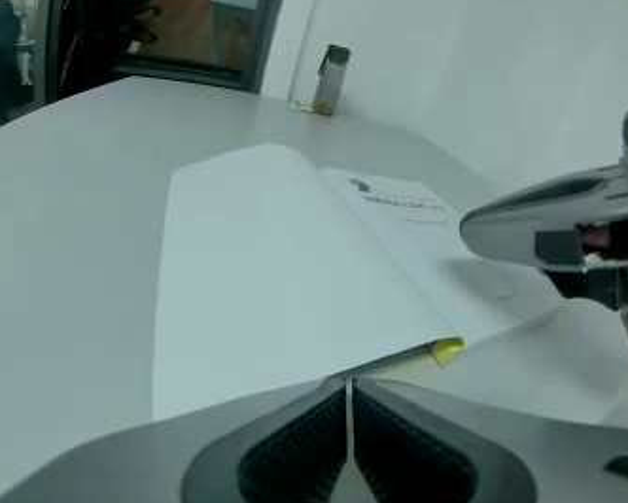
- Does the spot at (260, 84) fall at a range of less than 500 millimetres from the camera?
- No
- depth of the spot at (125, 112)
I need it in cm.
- ~42.0 centimetres
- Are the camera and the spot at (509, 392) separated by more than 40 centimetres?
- No
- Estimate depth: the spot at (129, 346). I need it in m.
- ~0.130 metres
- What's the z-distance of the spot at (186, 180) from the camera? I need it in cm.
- ~26.6 centimetres
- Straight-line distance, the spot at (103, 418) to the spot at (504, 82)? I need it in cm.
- ~99.3 centimetres
